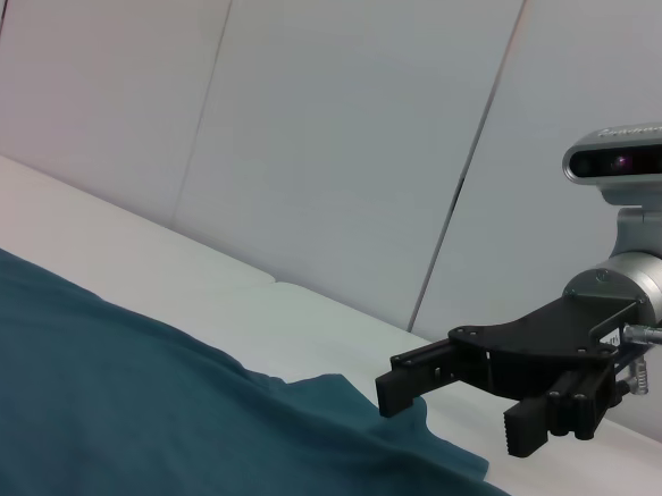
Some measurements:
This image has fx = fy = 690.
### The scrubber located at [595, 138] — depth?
I don't see any scrubber in this image.

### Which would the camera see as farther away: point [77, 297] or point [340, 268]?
point [340, 268]

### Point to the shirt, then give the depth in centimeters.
[116, 404], 46.4 cm

